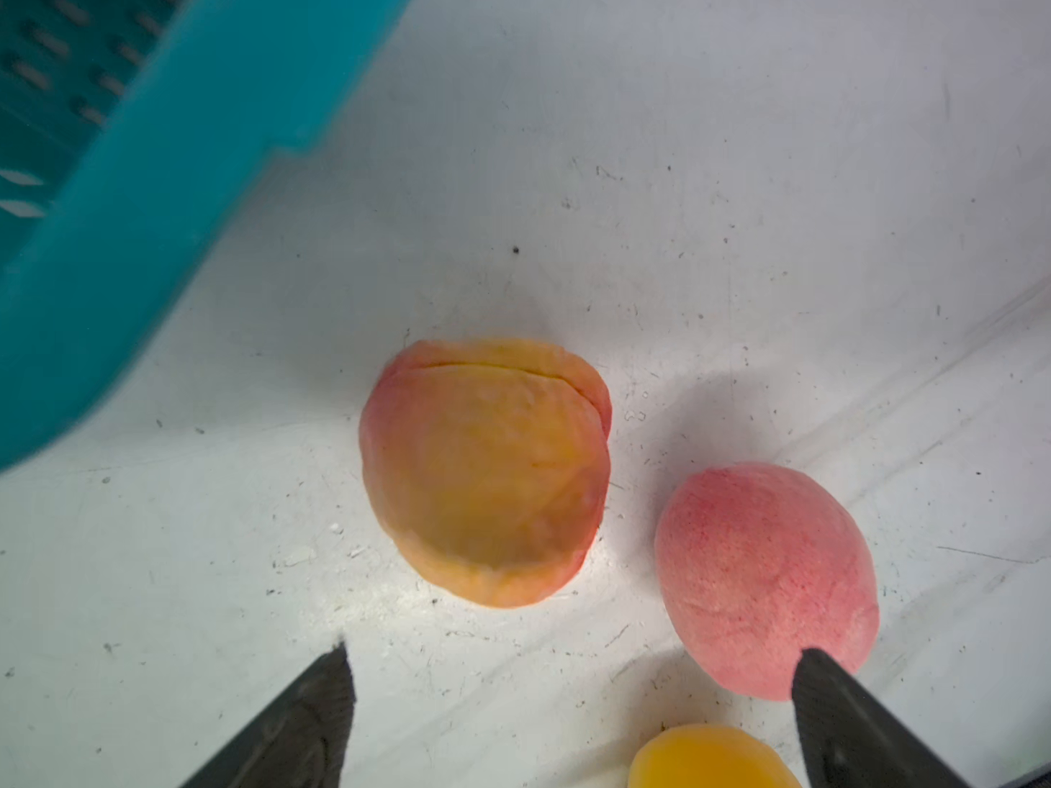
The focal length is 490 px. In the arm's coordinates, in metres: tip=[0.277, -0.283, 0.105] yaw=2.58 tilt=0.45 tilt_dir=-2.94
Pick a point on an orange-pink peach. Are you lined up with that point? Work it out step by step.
Orange-pink peach: pixel (486, 470)
Spot straight below the gripper: (524, 592)
Error right in the image ≈ -0.009 m
Error up in the image ≈ 0.032 m
Image right, in the arm's axes = (cos(yaw), sin(yaw)) = (cos(2.58), sin(2.58)) = (-0.846, 0.533)
Image up, in the arm's axes = (-sin(yaw), cos(yaw)) = (-0.533, -0.846)
Move = error right * image right + error up * image up = -0.009 * (-0.846, 0.533) + 0.032 * (-0.533, -0.846) = (-0.009, -0.032) m
Target = tip + move = (0.277, -0.283) + (-0.009, -0.032) = (0.268, -0.315) m
Distance to move = sqrt((-0.009)^2 + (-0.032)^2) = 0.033 m
Lined up (within 0.02 m)? 0.033 >= 0.02, so no
